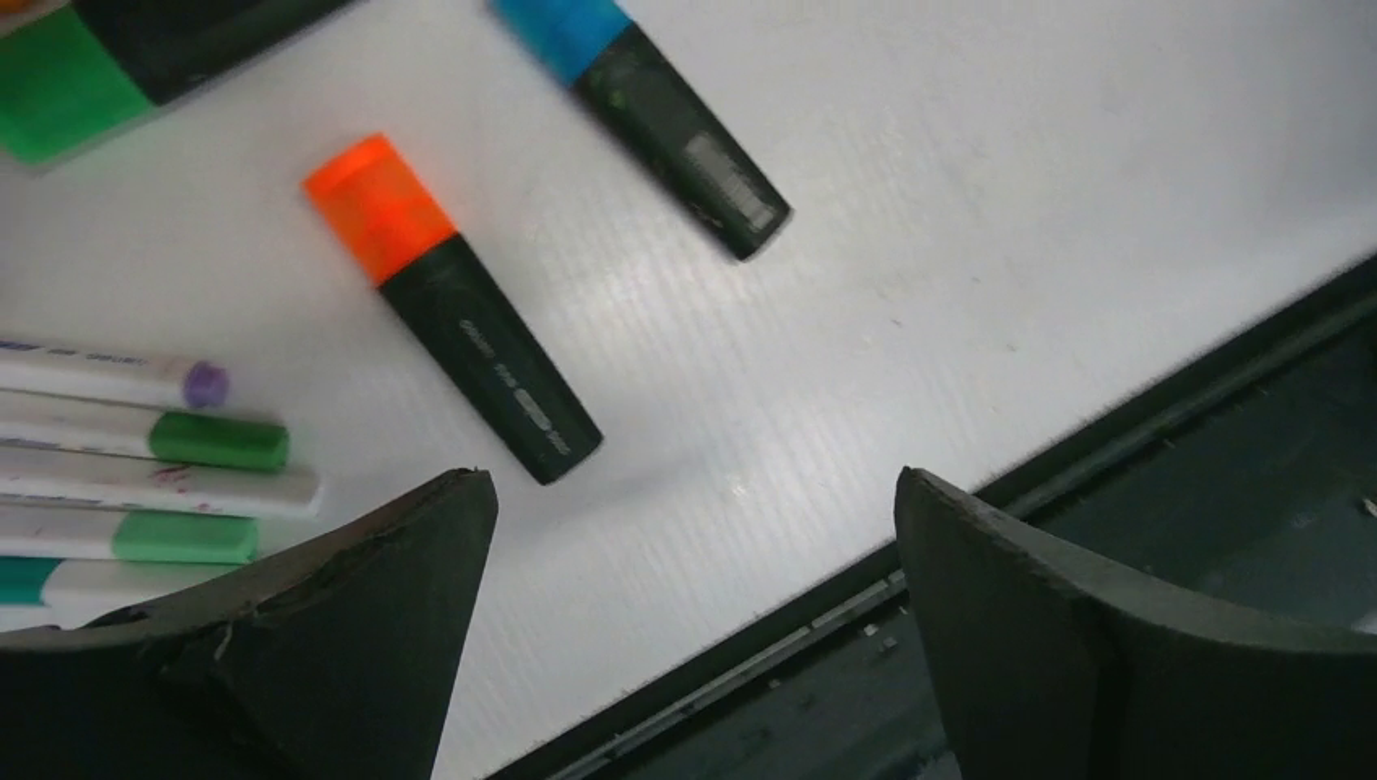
From the image, the width of the orange highlighter near (447, 309) is estimated at 26 mm.
Measured end to end, the orange highlighter near (447, 309) is approximately 105 mm.
Going straight from the blue highlighter near (650, 114) to the orange highlighter near (447, 309) covers 80 mm.
